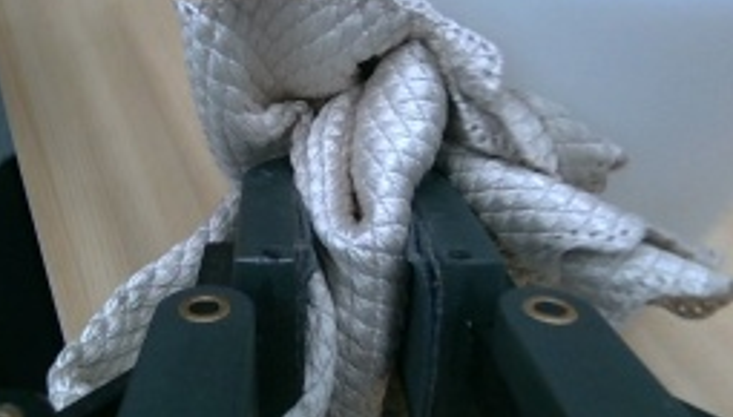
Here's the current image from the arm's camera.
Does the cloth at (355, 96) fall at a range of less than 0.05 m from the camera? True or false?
False

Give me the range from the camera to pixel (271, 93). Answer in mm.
92 mm, roughly.

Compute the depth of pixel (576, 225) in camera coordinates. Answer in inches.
3.6 in from the camera.

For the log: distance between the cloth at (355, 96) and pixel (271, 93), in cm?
Approximately 1.3 cm.

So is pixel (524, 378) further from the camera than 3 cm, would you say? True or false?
True

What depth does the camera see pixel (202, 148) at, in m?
0.218 m or so.

